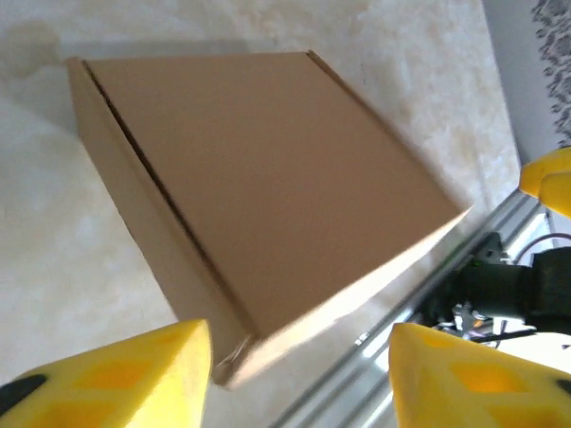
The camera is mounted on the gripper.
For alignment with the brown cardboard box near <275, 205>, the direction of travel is left.
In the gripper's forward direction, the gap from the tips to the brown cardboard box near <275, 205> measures 7.1 cm.
